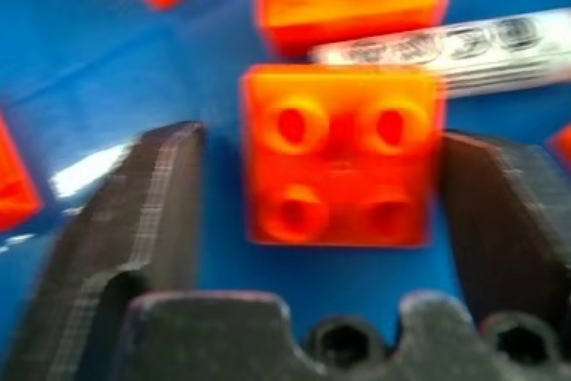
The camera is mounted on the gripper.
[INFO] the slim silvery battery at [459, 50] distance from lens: 4.0in
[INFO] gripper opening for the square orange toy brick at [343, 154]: 1.3in
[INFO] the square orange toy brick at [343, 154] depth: 3.8in
